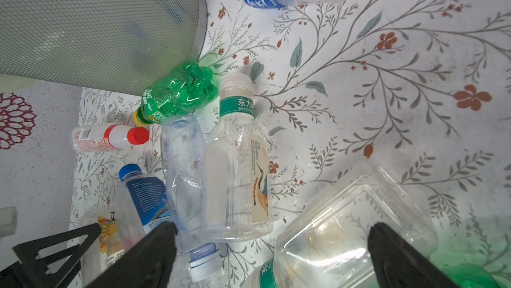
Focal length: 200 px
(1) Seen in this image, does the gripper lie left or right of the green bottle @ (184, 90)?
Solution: Right.
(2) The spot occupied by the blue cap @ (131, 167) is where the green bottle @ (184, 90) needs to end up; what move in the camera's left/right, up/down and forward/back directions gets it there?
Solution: 11.4 centimetres to the left, then 10.9 centimetres down, then 6.3 centimetres forward.
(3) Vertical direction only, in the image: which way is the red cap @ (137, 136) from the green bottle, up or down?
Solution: Down.
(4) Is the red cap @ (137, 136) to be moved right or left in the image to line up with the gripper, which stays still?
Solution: Right.
